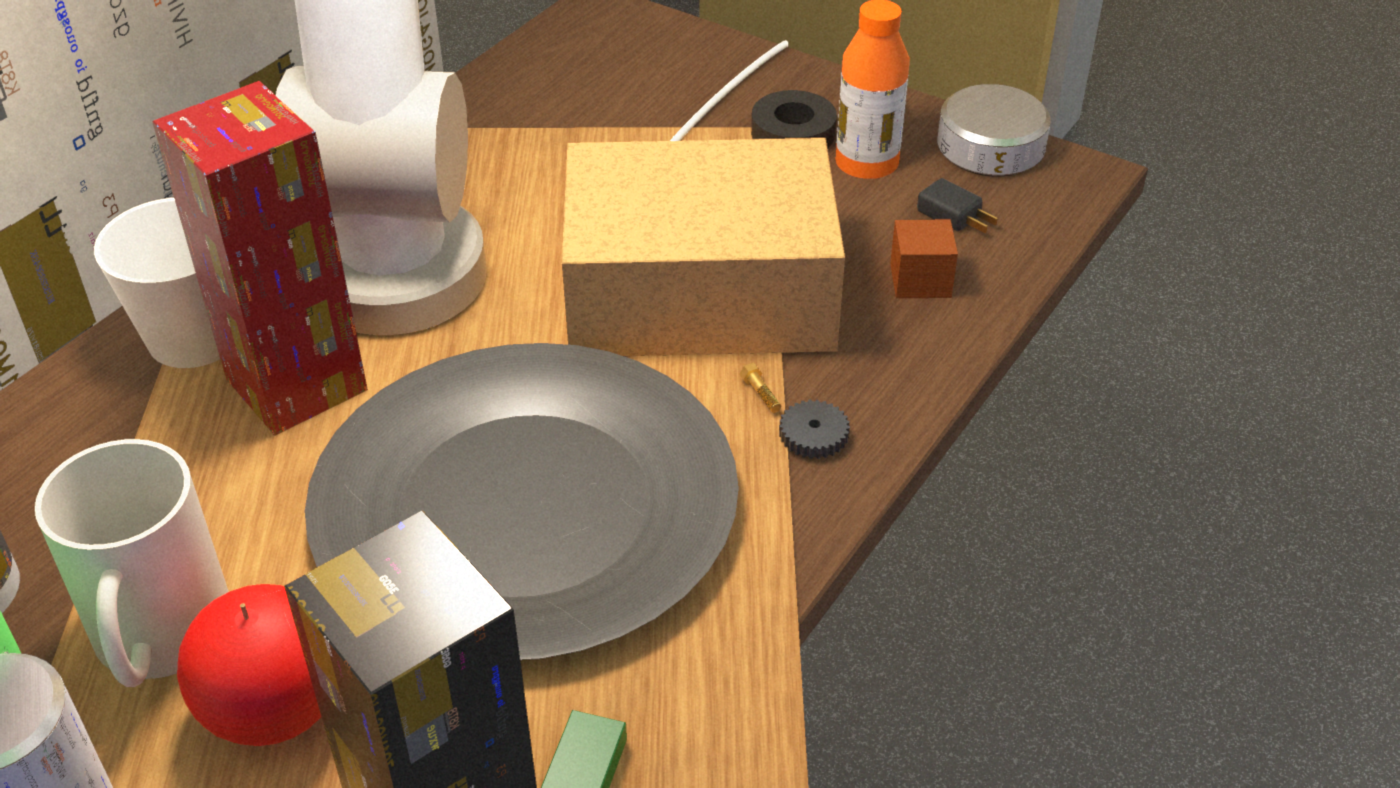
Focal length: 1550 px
Input: Calculate the distance from the can at (993,130) to the box at (702,247). Measure in millimeters. Digits only.
Output: 310
Input: how far away is the can at (993,130) from the camera in this shot
Measure in millimeters. Digits only.
Output: 1191
Input: Which is nearest the camera out of the block at (923,259) and the spot at (1095,693)?
Output: block at (923,259)
